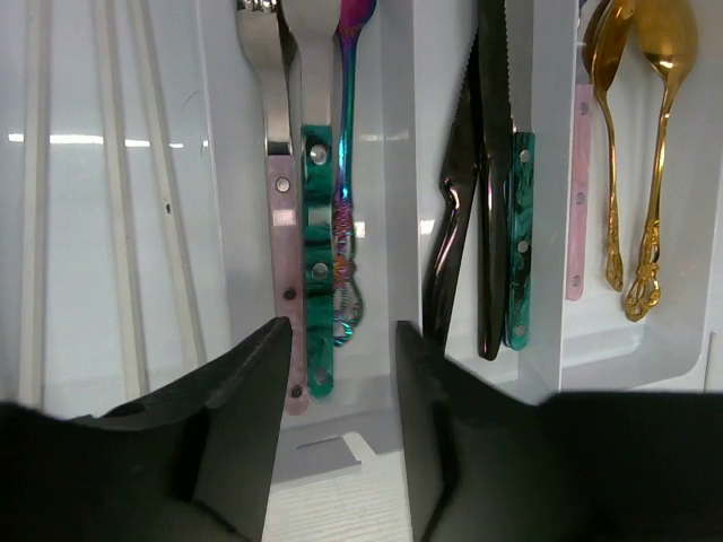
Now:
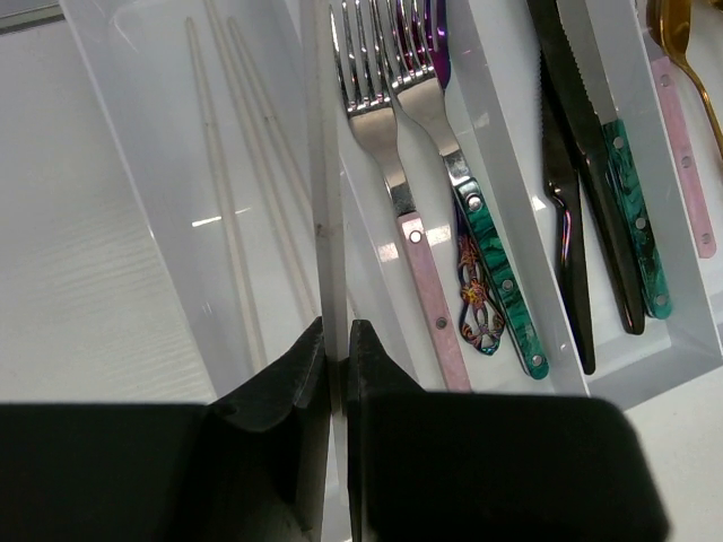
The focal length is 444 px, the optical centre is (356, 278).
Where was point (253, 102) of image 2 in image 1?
out of view
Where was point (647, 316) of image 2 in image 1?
[503, 344]
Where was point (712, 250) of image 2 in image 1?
[578, 293]
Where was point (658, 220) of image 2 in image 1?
[538, 249]
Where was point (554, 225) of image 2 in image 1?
[438, 221]
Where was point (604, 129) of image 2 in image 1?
[515, 137]
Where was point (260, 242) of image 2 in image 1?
[79, 130]
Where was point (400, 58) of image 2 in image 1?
out of view
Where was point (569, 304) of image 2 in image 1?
[430, 310]
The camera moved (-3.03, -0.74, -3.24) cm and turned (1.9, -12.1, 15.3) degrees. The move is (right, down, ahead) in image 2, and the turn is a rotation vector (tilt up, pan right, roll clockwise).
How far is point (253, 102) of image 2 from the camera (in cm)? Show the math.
Match in image 1: out of view, so can't triangulate
Depth ≈ 20.8 cm
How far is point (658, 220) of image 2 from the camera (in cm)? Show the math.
Match in image 1: (538, 249)
Lens distortion: small
Without the rotation = (538, 249) rotated by (-1.9, 12.1, -15.3) degrees = (643, 195)
Shift in y = 195 - 220 = -25 px
Pixels from centre = 195 - 278 = -83 px
Depth = (focal length * move down - pixels from centre * move ahead) / shift = (444 * (-0.74) - (-83) * (-3.24)) / (-25) = (-328.56 - 268.92) / (-25) = -597.48 / (-25) = 23.9 cm
